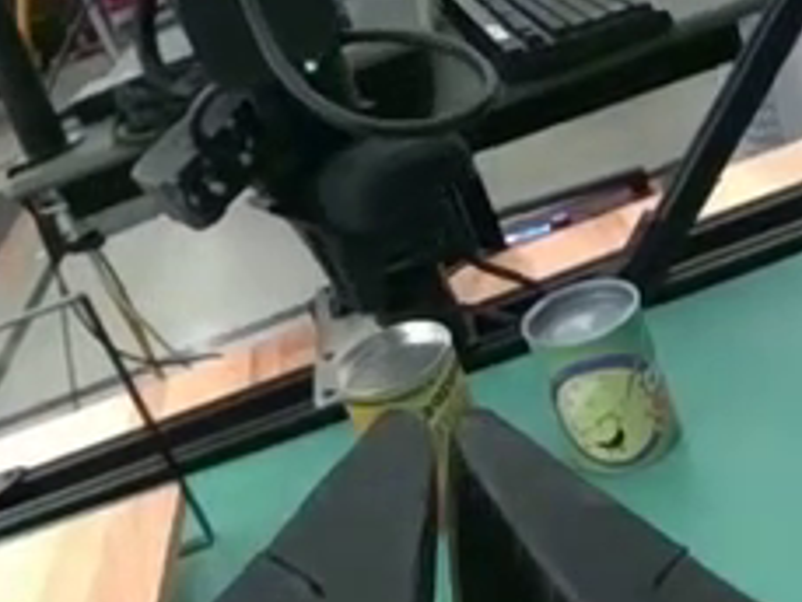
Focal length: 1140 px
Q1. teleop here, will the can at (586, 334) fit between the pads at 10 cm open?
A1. Yes.

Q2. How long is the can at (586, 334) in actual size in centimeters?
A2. 10.1 cm.

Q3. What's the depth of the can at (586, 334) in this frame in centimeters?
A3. 59.0 cm.

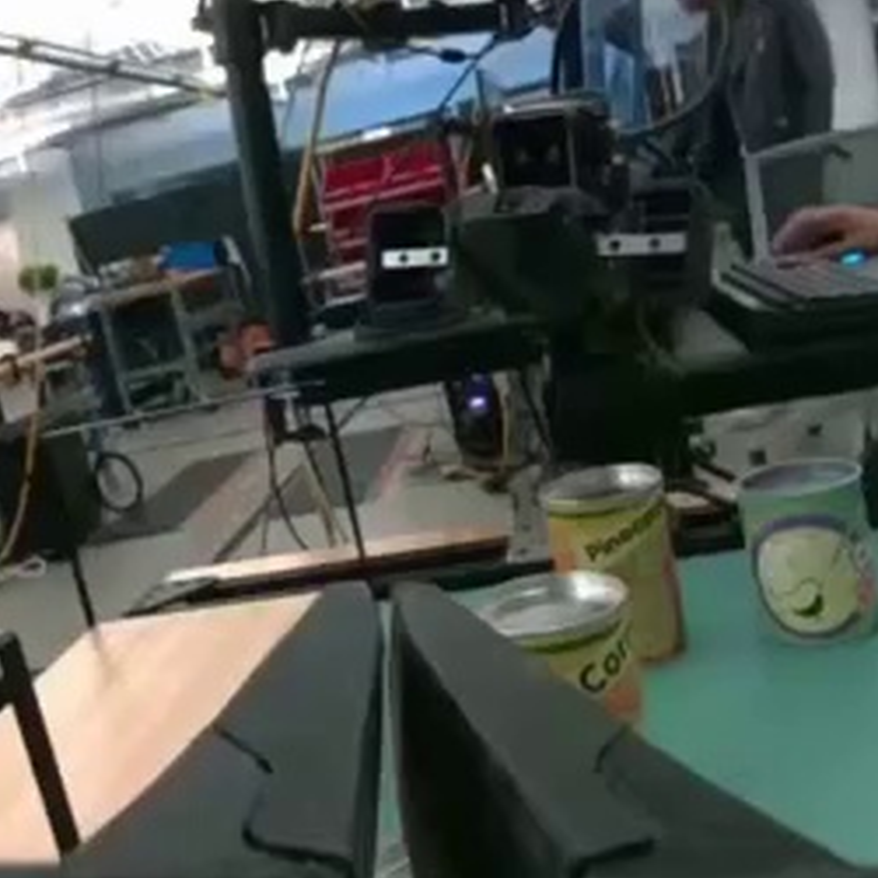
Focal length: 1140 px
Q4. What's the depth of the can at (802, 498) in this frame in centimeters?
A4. 57.0 cm.

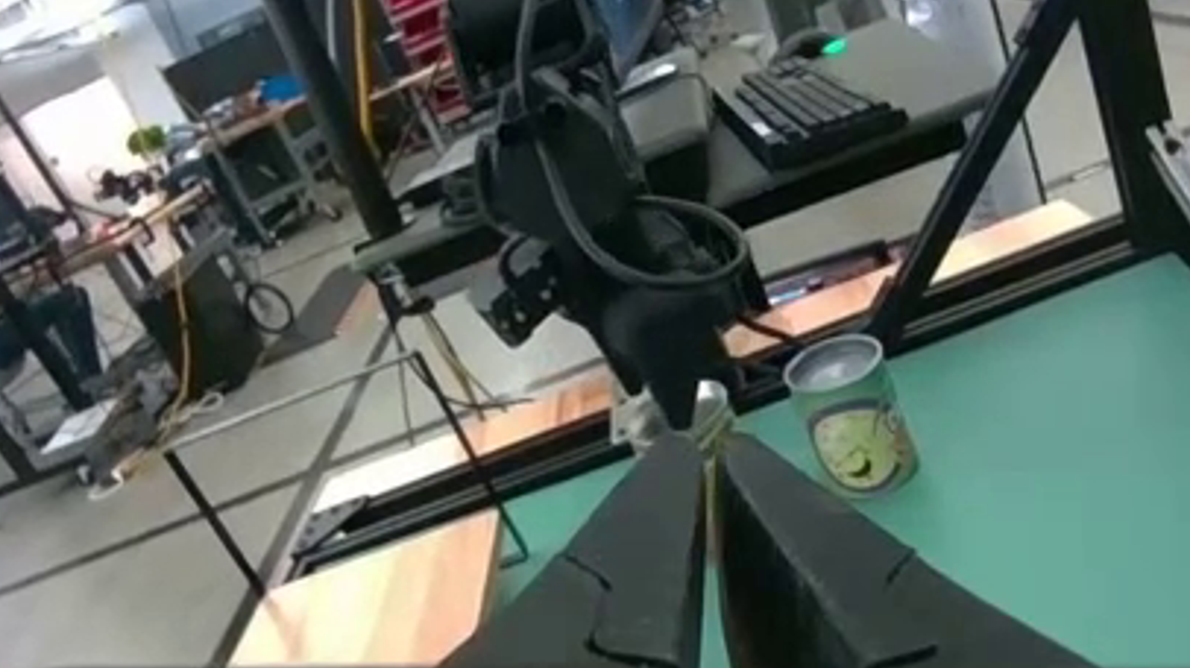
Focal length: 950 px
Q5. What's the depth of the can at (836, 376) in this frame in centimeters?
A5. 59.7 cm.

